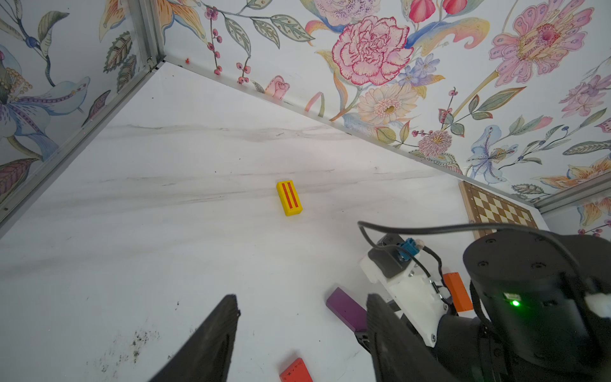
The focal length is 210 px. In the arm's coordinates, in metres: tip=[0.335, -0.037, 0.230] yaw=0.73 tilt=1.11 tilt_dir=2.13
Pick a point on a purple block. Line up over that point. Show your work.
Purple block: at (342, 305)
Spot straight below the gripper: (244, 331)
Error right in the image ≈ 0.134 m
Error up in the image ≈ 0.031 m
Image right, in the arm's axes = (cos(yaw), sin(yaw)) = (cos(0.73), sin(0.73)) = (0.745, 0.667)
Image up, in the arm's axes = (-sin(yaw), cos(yaw)) = (-0.667, 0.745)
Move = error right · image right + error up · image up = 0.134 · (0.745, 0.667) + 0.031 · (-0.667, 0.745) = (0.079, 0.112) m
Target = tip + move = (0.335, -0.037) + (0.079, 0.112) = (0.414, 0.075) m
Length of the move = √(0.079² + 0.112²) = 0.137 m
Lined up before the move (within 0.02 m)? 0.137 ≥ 0.02, so no
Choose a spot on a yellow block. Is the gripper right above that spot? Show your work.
Yellow block: at (289, 198)
Spot straight below the gripper: (244, 331)
Error right in the image ≈ 0.047 m
Error up in the image ≈ 0.181 m
Image right, in the arm's axes = (cos(yaw), sin(yaw)) = (cos(0.73), sin(0.73)) = (0.745, 0.667)
Image up, in the arm's axes = (-sin(yaw), cos(yaw)) = (-0.667, 0.745)
Move = error right · image right + error up · image up = 0.047 · (0.745, 0.667) + 0.181 · (-0.667, 0.745) = (-0.086, 0.166) m
Target = tip + move = (0.335, -0.037) + (-0.086, 0.166) = (0.249, 0.129) m
Length of the move = √((-0.086)² + 0.166²) = 0.187 m
Lined up (within 0.02 m)? 0.187 ≥ 0.02, so no
